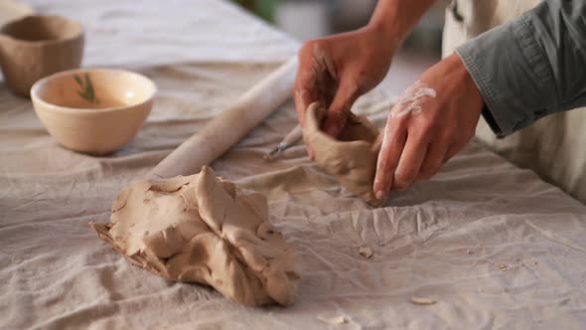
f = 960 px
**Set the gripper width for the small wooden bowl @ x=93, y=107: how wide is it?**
approx. 13.6 centimetres

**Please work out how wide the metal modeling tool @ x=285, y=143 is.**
approx. 1.1 centimetres

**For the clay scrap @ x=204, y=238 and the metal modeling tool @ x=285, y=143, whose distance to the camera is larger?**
the metal modeling tool

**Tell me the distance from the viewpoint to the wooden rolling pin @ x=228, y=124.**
approx. 114.5 centimetres

